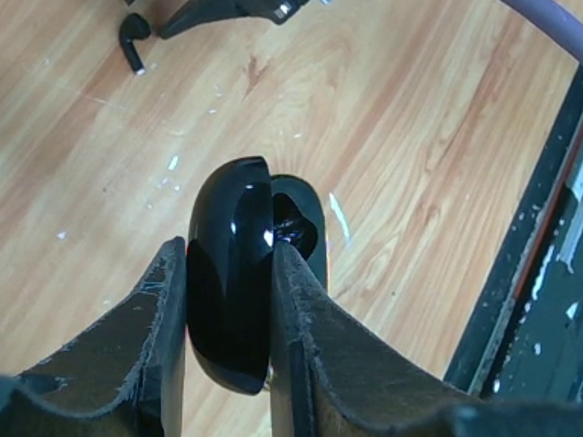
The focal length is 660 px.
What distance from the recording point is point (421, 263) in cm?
41.9

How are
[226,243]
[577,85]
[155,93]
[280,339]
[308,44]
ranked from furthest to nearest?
1. [577,85]
2. [308,44]
3. [155,93]
4. [226,243]
5. [280,339]

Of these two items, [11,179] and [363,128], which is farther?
[363,128]

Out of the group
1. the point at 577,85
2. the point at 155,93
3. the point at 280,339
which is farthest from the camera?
the point at 577,85

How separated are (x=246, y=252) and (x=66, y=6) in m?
0.251

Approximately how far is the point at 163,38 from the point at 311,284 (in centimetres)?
26.2

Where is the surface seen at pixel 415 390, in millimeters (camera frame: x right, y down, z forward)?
(14, 19, 75)

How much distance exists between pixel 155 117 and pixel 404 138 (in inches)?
6.48

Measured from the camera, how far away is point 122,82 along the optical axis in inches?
13.39

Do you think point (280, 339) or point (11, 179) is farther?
point (11, 179)

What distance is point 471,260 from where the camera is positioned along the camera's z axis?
0.438 metres

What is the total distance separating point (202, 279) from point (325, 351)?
0.052 metres

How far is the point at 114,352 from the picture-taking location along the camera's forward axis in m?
0.084

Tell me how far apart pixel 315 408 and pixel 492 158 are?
41.4cm

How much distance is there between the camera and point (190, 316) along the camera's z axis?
136 mm

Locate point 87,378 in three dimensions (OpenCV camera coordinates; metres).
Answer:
(-0.023, 0.018, 0.074)

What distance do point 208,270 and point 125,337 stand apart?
46mm

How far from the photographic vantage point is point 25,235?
0.308 m

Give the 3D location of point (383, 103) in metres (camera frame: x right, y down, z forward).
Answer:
(0.058, -0.073, 0.420)

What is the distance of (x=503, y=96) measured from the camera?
0.472m

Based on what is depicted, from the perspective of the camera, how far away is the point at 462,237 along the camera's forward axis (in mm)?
437

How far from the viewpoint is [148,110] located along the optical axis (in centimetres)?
34.5

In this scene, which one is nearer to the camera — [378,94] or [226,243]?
[226,243]
